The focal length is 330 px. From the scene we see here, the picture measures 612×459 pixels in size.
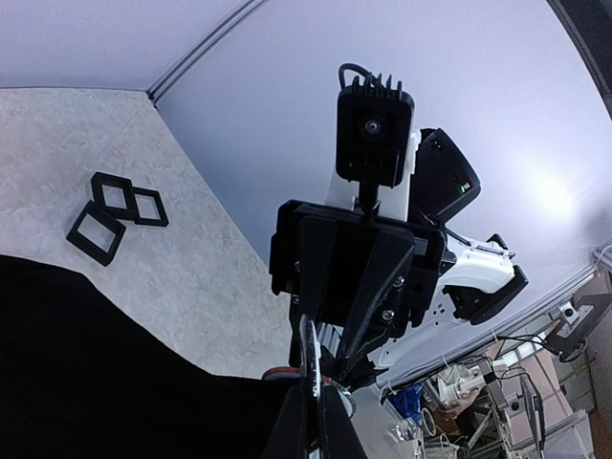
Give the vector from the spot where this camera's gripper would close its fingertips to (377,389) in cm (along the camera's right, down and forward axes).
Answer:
(20.2, 40.8, 76.5)

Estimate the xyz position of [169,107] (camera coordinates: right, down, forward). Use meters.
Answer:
(-0.350, -0.307, 0.783)

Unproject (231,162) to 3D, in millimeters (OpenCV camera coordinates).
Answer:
(-177, -155, 786)

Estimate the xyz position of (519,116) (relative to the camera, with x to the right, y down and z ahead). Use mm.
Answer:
(479, -246, 618)

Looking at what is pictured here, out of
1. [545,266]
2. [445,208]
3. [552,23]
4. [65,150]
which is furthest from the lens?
[545,266]

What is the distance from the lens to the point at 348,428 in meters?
0.071

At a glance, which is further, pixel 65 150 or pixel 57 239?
pixel 65 150

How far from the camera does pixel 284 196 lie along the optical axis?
0.783 m

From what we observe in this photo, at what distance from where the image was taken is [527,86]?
59.4 centimetres

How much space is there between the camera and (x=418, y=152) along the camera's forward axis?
0.240 metres

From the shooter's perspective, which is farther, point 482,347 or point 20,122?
point 482,347

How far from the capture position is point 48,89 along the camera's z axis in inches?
16.77

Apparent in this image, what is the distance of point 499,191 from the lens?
67.4 centimetres

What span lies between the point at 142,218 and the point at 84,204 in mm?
102

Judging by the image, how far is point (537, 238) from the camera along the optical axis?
67.8 cm

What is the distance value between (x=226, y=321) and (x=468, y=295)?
396 mm

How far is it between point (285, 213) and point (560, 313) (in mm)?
898

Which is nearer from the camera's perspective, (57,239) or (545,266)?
(57,239)

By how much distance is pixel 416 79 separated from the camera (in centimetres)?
65.2

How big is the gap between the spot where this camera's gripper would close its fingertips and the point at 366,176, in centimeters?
11.1

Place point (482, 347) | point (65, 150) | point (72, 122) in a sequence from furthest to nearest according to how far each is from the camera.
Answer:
point (482, 347)
point (72, 122)
point (65, 150)

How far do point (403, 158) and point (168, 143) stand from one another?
0.654m

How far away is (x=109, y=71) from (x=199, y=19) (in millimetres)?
223

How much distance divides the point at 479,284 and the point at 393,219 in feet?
0.901

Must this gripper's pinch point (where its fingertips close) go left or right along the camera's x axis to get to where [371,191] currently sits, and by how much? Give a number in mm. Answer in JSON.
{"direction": "right", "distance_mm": 36}

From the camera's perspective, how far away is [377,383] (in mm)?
880

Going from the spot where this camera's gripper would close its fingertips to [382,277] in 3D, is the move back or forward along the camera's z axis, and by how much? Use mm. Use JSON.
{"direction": "forward", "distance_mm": 57}
